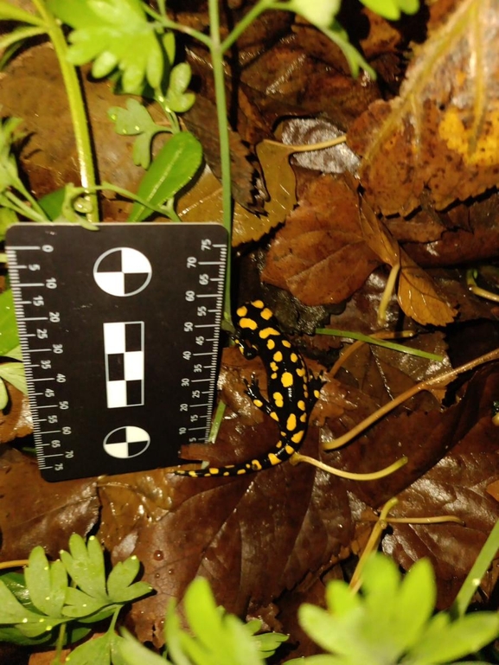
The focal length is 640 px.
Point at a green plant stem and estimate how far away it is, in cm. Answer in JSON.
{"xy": [379, 342], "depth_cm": 22.5}
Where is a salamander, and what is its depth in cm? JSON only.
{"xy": [280, 388], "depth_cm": 23.0}
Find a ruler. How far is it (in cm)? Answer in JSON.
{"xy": [117, 340], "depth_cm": 18.9}
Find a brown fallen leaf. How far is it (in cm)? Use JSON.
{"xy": [321, 246], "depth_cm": 21.2}
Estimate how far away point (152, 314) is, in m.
0.188
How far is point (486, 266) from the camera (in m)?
0.233
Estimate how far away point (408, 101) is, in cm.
18.3
